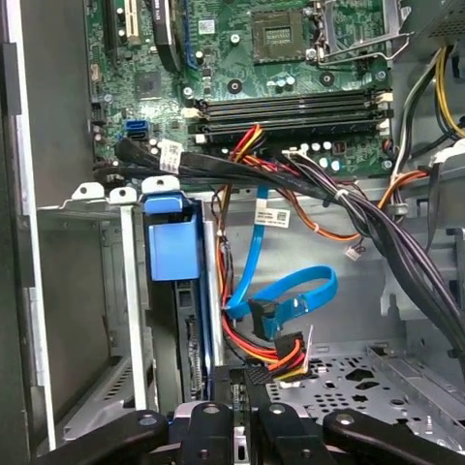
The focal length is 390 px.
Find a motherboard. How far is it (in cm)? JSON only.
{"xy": [188, 73], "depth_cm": 31.4}
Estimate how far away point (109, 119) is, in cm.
31.7
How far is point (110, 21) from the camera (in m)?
0.31
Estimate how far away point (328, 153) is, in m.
0.31
